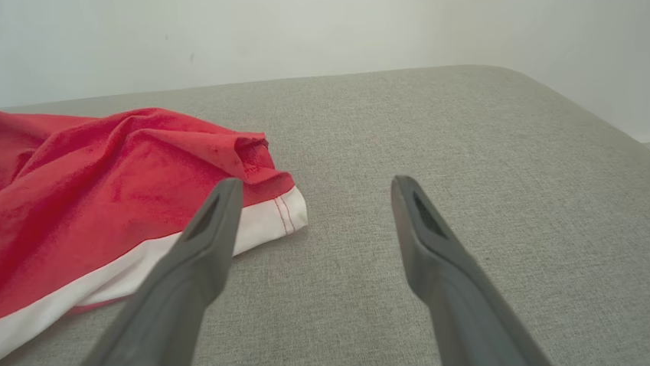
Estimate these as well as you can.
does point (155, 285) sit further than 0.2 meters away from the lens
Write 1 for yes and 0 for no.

0

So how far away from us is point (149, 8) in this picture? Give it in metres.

The depth is 0.586 meters.

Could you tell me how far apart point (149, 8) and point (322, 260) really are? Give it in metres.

0.554 meters

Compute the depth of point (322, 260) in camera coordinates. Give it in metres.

That's 0.233 meters.

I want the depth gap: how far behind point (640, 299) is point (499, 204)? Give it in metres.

Close to 0.058 meters.

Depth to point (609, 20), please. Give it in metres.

It's roughly 0.659 meters from the lens.

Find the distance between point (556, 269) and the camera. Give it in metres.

Close to 0.224 meters.

